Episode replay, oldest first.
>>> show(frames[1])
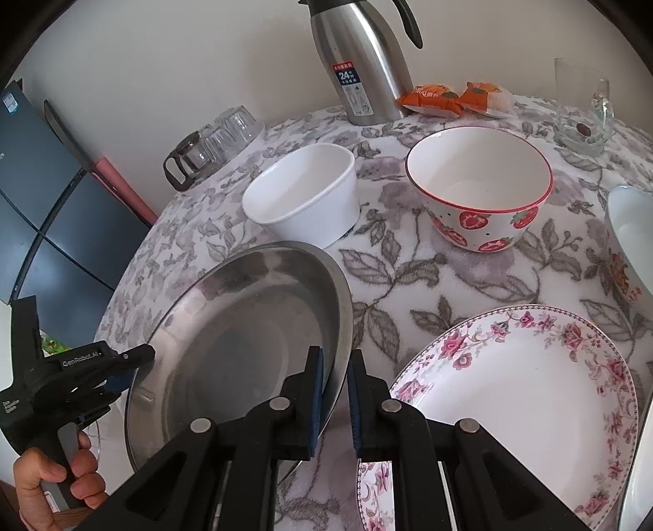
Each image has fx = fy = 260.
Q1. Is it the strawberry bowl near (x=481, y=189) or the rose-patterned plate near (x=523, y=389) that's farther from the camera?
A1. the strawberry bowl

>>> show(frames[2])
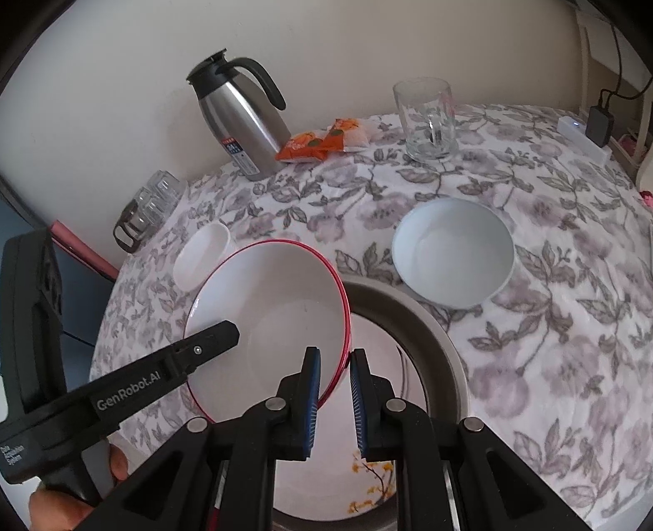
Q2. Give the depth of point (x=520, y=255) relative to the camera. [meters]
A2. about 0.219 m

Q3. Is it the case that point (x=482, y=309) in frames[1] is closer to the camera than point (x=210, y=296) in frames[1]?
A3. yes

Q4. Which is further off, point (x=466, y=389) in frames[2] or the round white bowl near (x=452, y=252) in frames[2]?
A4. the round white bowl near (x=452, y=252) in frames[2]

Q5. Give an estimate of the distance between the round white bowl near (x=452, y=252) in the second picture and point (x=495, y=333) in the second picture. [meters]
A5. about 0.090 m

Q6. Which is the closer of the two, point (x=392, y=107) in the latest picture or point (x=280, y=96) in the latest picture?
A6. point (x=280, y=96) in the latest picture

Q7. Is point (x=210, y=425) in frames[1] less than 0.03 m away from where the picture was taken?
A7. no

